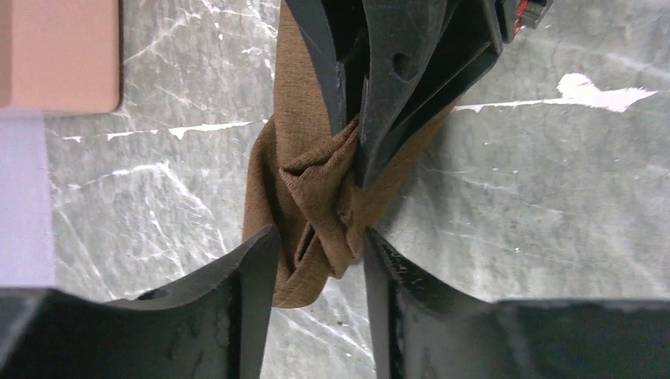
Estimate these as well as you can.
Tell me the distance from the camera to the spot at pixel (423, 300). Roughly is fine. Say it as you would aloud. seven centimetres
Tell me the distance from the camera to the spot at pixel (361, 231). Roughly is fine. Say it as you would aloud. nineteen centimetres
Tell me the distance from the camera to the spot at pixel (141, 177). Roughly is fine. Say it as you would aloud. thirty-four centimetres
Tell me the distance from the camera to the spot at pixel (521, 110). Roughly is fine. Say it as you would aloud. sixteen centimetres
